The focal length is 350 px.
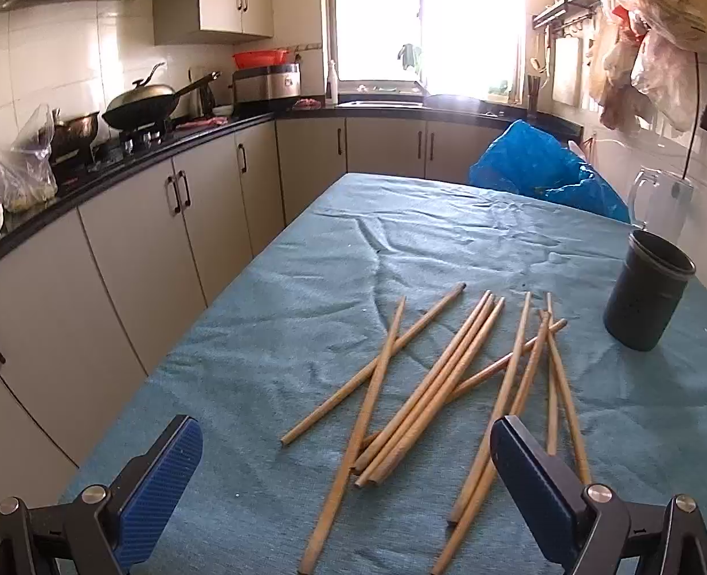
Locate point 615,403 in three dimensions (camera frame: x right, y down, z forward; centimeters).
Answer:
(21.5, 8.9, 21.7)

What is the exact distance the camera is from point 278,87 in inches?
57.24

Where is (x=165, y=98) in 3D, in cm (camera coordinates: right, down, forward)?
(-67.4, -70.4, 101.9)

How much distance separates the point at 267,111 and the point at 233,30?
0.550m

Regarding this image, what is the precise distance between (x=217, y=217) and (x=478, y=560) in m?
1.346

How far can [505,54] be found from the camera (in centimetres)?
160.3

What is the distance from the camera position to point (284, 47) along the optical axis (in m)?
1.796

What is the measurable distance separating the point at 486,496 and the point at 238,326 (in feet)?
0.774

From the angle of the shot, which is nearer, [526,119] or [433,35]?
[526,119]

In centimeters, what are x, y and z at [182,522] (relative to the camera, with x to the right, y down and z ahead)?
(-9.7, 13.1, 14.9)

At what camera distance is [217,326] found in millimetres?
295

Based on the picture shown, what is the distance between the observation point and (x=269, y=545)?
14.3 centimetres

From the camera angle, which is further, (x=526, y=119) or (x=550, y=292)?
(x=526, y=119)

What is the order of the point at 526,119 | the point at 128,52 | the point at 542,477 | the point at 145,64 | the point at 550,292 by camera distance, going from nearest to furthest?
the point at 542,477 → the point at 550,292 → the point at 128,52 → the point at 145,64 → the point at 526,119

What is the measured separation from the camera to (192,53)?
1.510m

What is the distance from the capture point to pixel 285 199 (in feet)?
5.923

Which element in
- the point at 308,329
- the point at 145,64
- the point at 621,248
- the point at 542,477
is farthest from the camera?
the point at 145,64

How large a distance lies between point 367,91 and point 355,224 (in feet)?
5.874

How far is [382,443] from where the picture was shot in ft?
0.630

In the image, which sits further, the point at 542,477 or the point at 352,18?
the point at 352,18

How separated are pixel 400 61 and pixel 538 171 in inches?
46.55

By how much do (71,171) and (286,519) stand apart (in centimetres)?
113.3

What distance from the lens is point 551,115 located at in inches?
61.84
